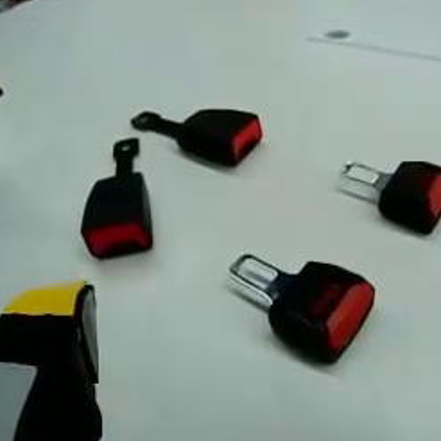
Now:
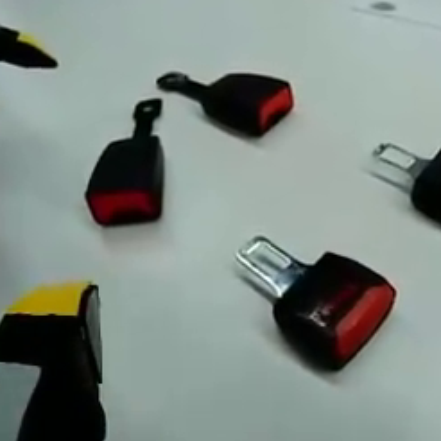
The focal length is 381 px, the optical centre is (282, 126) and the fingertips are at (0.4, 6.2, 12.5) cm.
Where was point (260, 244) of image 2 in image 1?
[248, 261]
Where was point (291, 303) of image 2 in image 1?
[283, 307]
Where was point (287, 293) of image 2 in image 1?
[277, 300]
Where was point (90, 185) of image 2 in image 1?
[83, 223]
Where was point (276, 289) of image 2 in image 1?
[267, 299]
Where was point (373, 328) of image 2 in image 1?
[360, 322]
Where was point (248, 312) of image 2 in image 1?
[242, 322]
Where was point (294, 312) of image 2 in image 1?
[288, 313]
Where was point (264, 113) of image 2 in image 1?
[236, 145]
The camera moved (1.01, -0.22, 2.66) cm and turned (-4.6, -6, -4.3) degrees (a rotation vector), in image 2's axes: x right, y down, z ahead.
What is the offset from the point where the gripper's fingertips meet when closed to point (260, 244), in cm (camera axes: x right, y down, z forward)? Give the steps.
In image 1: (248, 261)
Lens distortion: too large to triangulate
Depth ≈ 22.6 cm
Right of the camera ≈ -1.3 cm
Down from the camera ≈ 7.3 cm
Offset = (right, down, depth) − fingertips = (-1.3, 7.3, 22.6) − (0.4, 6.2, 12.5) = (-1.7, 1.1, 10.1) cm
Between the fingers? no
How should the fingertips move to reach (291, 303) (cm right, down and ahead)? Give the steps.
In image 1: (283, 307)
Lens distortion: too large to triangulate
Depth ≈ 17.2 cm
Right of the camera ≈ 0.4 cm
Down from the camera ≈ 8.7 cm
Offset = (right, down, depth) − fingertips = (0.4, 8.7, 17.2) − (0.4, 6.2, 12.5) = (0.0, 2.5, 4.7) cm
Between the fingers? no
